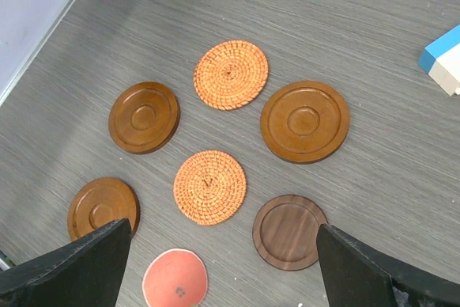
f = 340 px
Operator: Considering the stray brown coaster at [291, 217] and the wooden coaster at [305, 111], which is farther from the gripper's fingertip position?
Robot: wooden coaster
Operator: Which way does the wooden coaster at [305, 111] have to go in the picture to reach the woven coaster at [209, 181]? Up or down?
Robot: down
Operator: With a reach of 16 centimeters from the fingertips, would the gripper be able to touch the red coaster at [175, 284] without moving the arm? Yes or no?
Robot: No.
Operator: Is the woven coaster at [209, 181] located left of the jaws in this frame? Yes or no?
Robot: Yes.
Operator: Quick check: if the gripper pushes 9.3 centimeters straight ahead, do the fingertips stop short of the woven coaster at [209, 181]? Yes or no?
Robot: Yes.
